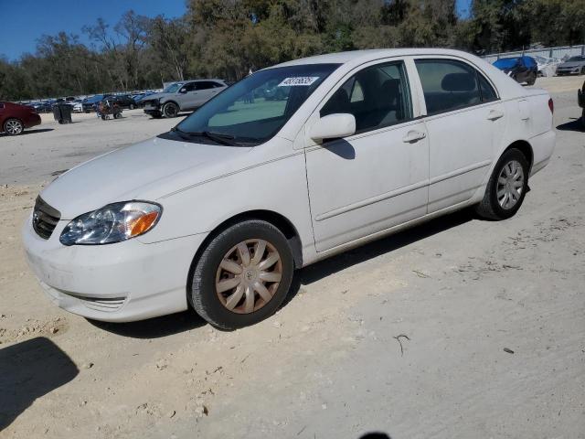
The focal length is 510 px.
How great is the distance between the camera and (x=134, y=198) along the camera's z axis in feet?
9.61

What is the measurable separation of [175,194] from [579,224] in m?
3.79

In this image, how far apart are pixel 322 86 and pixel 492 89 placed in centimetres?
190

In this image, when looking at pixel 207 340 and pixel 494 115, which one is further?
pixel 494 115

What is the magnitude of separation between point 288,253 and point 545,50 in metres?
50.9

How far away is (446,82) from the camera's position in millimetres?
4328

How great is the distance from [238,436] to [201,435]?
180 millimetres

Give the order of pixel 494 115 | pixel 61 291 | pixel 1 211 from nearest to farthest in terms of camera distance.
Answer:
1. pixel 61 291
2. pixel 494 115
3. pixel 1 211

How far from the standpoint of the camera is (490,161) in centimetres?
448

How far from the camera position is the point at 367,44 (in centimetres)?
5456

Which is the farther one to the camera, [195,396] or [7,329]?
[7,329]

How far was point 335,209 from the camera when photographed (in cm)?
355

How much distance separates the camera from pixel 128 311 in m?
2.96

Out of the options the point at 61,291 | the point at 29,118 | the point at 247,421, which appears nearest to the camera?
the point at 247,421

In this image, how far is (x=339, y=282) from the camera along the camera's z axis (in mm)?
3922

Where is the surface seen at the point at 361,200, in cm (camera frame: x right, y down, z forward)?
(50, -14, 367)

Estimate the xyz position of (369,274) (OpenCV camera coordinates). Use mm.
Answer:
(611, 438, 4000)

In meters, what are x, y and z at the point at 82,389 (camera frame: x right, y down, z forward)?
(-1.19, 0.96, 2.86)

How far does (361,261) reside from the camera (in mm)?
4297

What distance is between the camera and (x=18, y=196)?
7.50m

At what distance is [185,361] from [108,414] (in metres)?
0.54

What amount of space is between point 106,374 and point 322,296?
1.54 meters

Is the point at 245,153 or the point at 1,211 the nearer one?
the point at 245,153
